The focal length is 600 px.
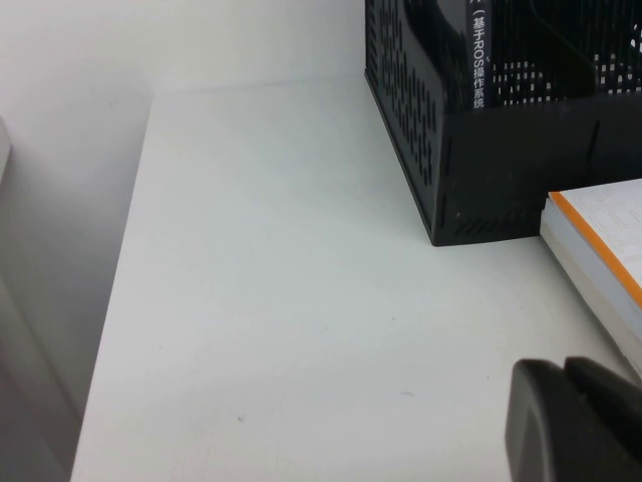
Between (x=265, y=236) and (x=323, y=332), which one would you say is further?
(x=265, y=236)

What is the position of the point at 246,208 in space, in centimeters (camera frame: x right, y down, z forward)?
(-5.4, -2.5, 42.9)

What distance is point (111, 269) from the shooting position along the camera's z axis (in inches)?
26.56

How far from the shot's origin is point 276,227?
41.0 cm

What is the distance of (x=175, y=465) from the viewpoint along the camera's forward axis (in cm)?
27.5

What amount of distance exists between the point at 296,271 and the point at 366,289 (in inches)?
1.85

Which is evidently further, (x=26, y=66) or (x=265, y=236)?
(x=26, y=66)

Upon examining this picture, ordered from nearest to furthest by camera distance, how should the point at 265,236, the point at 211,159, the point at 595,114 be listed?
the point at 595,114, the point at 265,236, the point at 211,159

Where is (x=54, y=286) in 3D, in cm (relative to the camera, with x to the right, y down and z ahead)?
(-29.9, 4.8, 67.6)

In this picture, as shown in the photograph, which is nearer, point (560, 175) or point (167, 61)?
point (560, 175)

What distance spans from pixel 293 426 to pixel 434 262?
140 millimetres

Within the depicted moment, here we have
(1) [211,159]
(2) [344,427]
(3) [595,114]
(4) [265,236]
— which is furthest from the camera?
(1) [211,159]

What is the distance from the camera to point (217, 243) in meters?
0.401

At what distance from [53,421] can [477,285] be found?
599 millimetres

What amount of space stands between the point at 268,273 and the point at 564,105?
195mm

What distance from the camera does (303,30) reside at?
21.74 inches

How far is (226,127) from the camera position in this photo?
1.723 ft

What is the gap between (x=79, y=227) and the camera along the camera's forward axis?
0.635 metres

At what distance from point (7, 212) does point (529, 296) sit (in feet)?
1.691

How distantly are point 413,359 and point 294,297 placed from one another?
8.2cm

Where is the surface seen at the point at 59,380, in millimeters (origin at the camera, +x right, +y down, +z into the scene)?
(-319, 166, 736)

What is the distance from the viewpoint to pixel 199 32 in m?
0.541

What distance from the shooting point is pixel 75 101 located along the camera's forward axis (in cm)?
55.6
